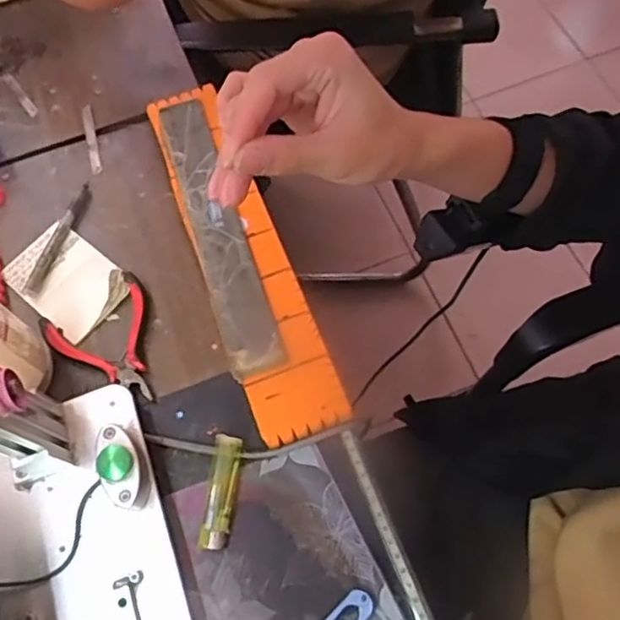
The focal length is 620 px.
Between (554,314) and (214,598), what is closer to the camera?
(214,598)

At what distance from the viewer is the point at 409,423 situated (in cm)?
64.0

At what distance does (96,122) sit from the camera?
1.978 ft

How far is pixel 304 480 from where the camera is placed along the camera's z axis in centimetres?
46.0

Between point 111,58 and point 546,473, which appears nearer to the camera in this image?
point 546,473

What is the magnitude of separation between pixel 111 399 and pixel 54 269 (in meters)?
0.14

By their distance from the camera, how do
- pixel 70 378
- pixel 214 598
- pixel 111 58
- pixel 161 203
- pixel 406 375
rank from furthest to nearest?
pixel 406 375, pixel 111 58, pixel 161 203, pixel 70 378, pixel 214 598

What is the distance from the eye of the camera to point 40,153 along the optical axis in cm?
59.5

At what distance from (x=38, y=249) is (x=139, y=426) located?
0.654ft

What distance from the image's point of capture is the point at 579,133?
0.42m

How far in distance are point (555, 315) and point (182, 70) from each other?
41.8cm

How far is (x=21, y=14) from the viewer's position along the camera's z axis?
0.67 metres

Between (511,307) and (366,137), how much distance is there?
0.92 m

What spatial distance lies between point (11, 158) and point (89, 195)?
9.5 centimetres

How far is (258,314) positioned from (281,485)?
0.436 feet

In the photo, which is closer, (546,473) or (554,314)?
(546,473)

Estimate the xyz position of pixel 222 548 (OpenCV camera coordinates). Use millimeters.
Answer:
(-61, 168, 438)

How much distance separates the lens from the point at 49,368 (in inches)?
19.45

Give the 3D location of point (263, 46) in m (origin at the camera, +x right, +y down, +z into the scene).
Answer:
(-0.051, -0.293, 0.695)

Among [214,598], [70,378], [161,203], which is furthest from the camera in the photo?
[161,203]

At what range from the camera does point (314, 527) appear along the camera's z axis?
445 millimetres

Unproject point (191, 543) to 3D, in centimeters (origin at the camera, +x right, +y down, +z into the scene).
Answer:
(-8.4, 16.5, 44.2)

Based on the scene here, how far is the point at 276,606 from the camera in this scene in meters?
0.42
